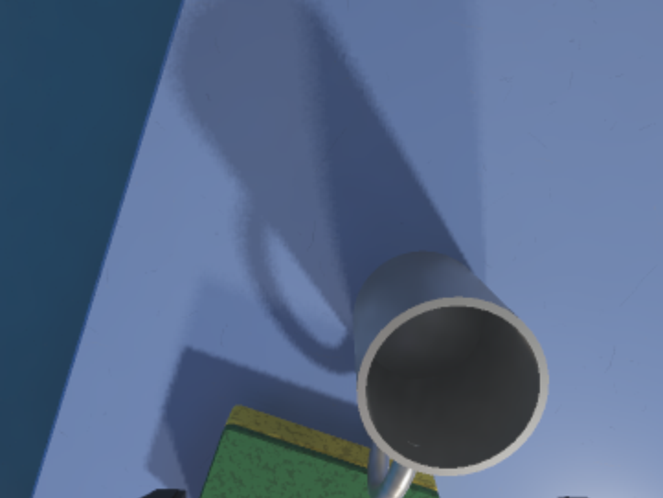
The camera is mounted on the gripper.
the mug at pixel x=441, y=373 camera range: 28.9 cm
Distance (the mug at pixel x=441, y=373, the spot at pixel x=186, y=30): 19.4 cm
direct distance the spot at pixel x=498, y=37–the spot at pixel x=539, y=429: 19.0 cm
